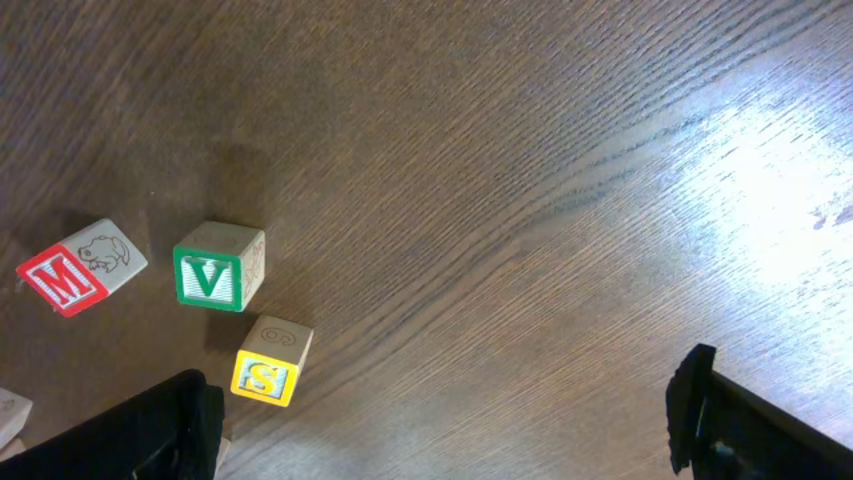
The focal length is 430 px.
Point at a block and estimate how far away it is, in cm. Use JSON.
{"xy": [75, 274], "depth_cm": 19.2}
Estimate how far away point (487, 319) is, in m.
0.235
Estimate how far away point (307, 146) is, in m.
0.196
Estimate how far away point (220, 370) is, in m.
0.255
